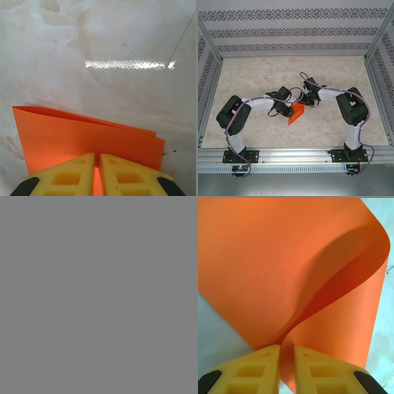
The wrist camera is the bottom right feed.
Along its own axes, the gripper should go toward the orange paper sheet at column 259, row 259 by 1 cm to the left and 5 cm up.
